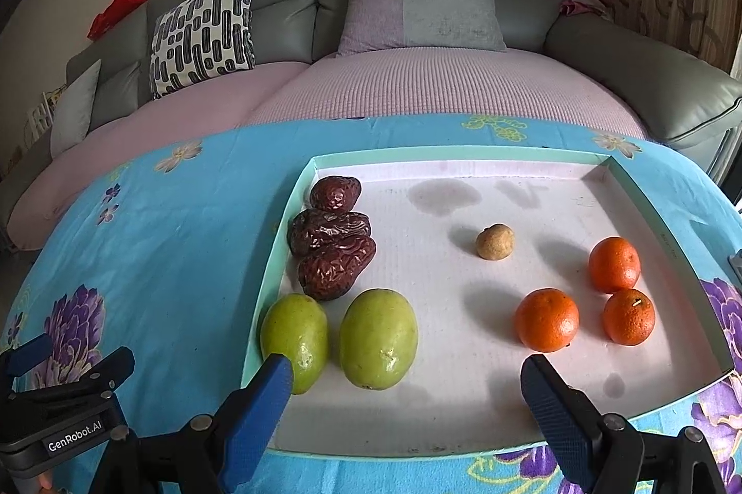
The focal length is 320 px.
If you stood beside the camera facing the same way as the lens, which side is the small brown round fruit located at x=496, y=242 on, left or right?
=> Right
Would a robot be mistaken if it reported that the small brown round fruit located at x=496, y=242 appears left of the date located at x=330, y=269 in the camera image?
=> Yes
